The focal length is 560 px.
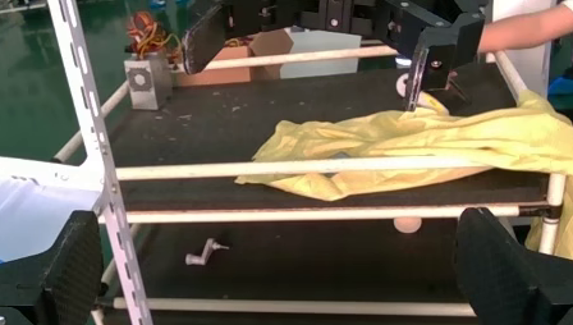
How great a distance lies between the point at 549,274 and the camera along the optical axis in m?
0.124

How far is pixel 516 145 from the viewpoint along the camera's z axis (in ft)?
4.086

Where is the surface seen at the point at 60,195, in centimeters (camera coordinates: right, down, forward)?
(-27.0, 3.9, 64.6)

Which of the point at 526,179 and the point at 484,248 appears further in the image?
the point at 526,179

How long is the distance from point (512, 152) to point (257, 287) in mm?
754

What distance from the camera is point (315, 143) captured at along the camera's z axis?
1.303 m

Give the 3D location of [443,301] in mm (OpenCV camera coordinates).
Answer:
(426, 381, 1535)

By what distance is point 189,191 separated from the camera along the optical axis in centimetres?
127.8

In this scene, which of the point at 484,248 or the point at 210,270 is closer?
the point at 484,248

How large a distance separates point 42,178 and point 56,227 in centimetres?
10.3

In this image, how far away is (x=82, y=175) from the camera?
65.7 cm

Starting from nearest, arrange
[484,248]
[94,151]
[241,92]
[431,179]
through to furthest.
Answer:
[484,248] < [94,151] < [431,179] < [241,92]

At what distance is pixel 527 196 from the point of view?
1217 millimetres

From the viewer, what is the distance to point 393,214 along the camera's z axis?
1218 mm

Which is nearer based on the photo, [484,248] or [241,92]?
[484,248]

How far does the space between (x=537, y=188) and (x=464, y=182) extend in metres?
0.151

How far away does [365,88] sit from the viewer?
1744mm

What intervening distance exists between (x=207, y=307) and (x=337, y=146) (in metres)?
0.571

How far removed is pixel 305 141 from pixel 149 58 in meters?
0.634

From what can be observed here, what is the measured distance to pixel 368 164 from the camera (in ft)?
3.931

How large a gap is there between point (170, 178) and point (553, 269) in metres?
1.235

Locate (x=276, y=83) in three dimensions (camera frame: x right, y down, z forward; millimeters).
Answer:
(-34, -246, 1783)

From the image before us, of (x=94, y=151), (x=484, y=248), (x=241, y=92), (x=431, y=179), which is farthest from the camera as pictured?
(x=241, y=92)
